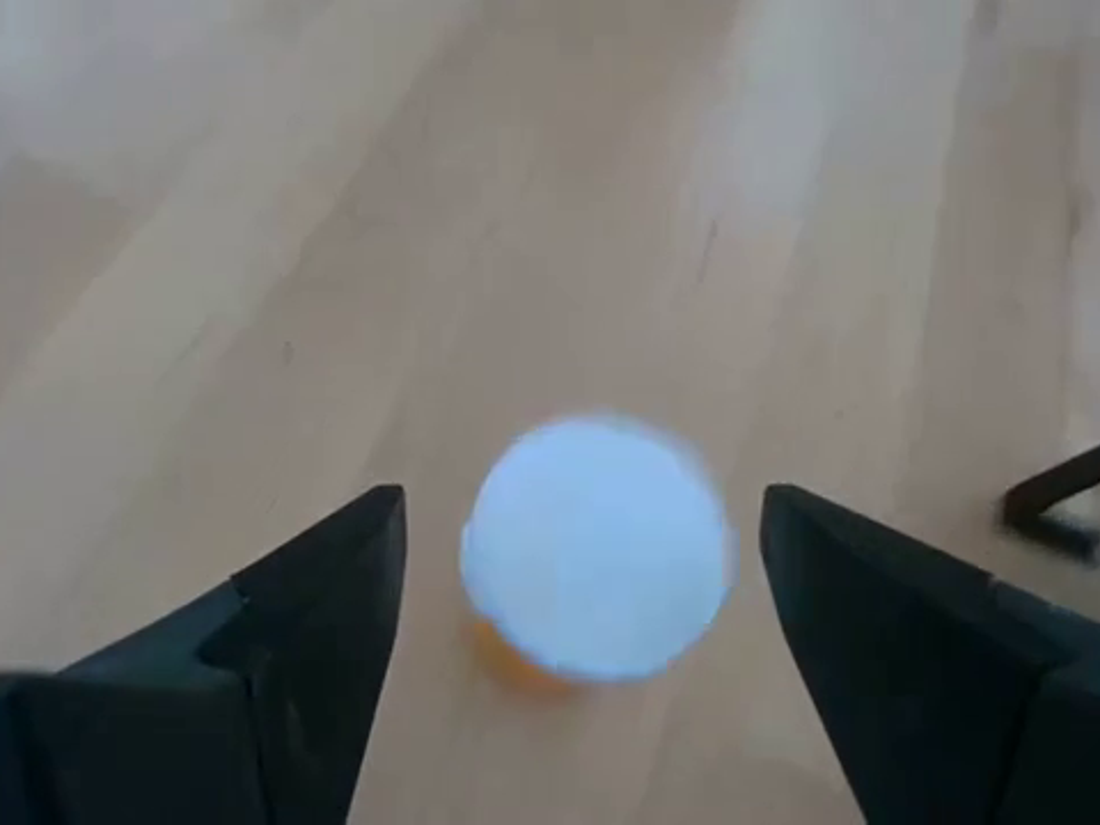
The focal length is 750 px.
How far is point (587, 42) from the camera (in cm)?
28.2
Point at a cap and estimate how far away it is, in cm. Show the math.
Position in the image: (596, 544)
Endpoints: (461, 566), (732, 532)
Size in pixels = √((732 − 461)² + (566 − 532)²) = 273 px
Actual size ≈ 4.7 cm
Distance = focal length × actual size ÷ size in pixels = 750 × 4.7 ÷ 273 = 12.9 cm
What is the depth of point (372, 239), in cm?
22.7
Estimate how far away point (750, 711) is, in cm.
17.8
